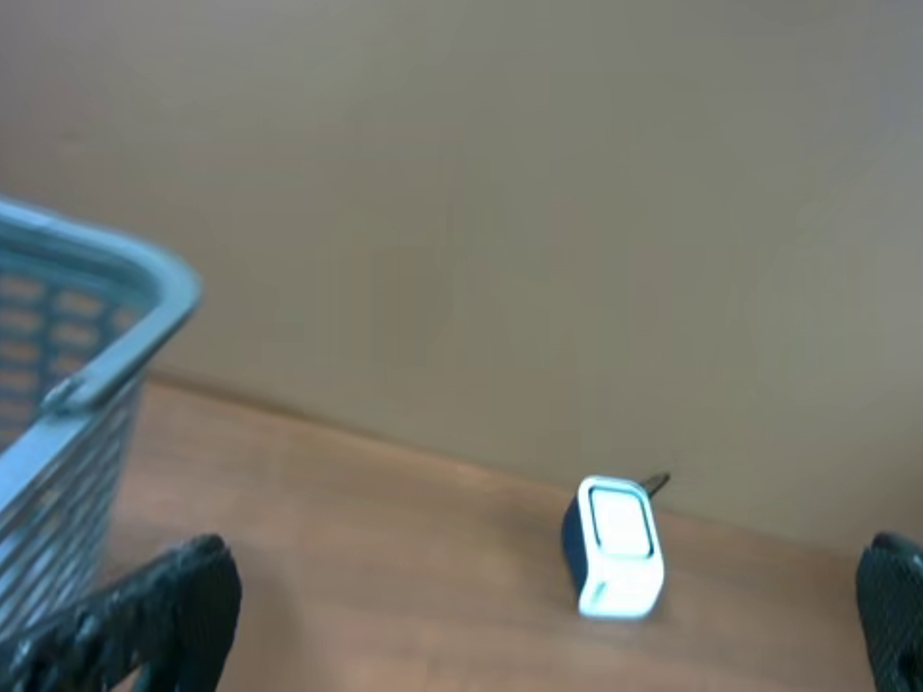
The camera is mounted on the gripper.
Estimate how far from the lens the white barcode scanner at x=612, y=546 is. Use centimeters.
The white barcode scanner at x=612, y=546 sits about 62.5 centimeters away.
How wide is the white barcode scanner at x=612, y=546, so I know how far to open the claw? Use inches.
Somewhere near 4.0 inches.
